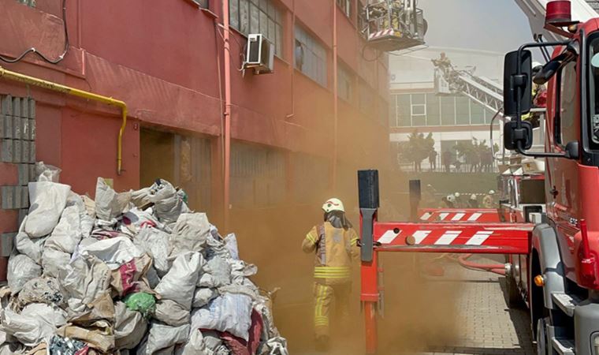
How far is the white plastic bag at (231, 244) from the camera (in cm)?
598.4
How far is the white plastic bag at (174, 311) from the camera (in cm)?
425.4
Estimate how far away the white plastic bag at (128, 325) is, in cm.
400.0
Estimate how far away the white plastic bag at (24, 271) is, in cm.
444.5
